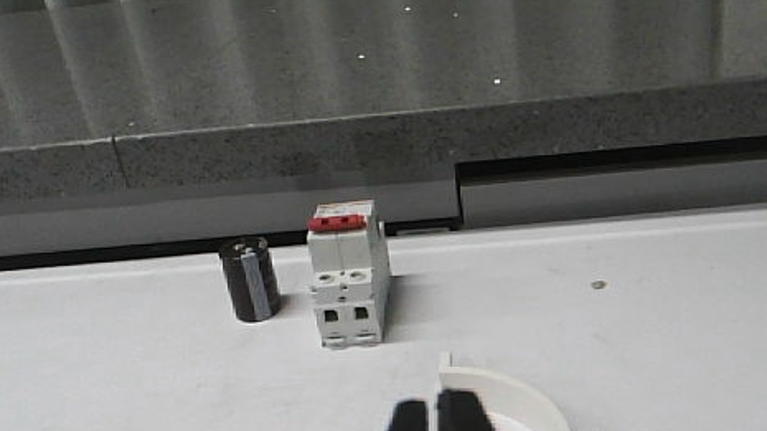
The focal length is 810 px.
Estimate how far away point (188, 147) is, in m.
0.556
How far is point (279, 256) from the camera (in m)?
0.585
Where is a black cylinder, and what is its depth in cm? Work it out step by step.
Position in the image: (244, 256)
Opposite edges: (241, 240), (260, 318)
Apparent size = sqrt((260 - 241)^2 + (318 - 240)^2) = 80 px
Actual size ≈ 5.0 cm
Distance from the camera = focal length * actual size / apparent size = 810 * 5.0 / 80 = 50.6 cm
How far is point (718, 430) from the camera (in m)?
0.376
